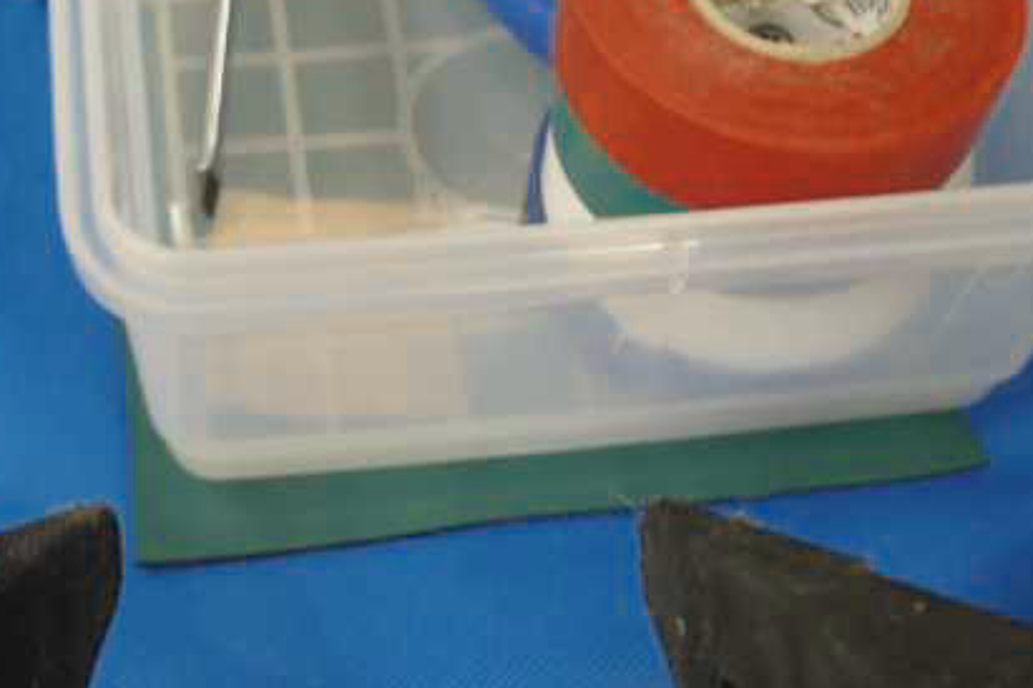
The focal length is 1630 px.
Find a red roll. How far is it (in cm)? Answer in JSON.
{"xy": [772, 53], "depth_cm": 25.3}
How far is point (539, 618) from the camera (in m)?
0.292
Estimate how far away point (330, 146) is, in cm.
34.3
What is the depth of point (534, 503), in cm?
30.3
